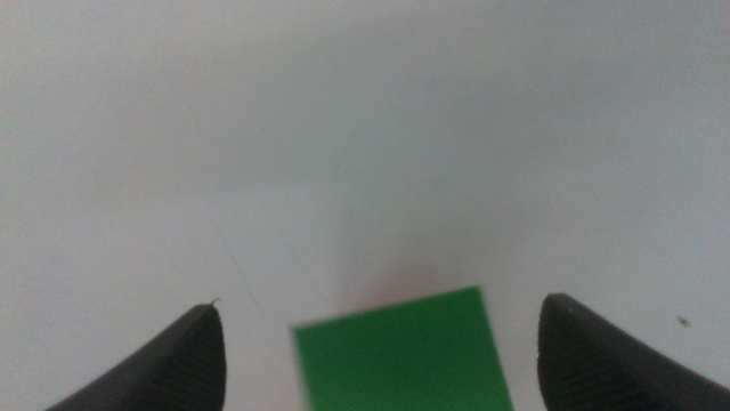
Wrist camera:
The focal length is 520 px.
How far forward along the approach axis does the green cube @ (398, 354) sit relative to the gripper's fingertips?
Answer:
10 millimetres
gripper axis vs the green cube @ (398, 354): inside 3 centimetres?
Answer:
yes
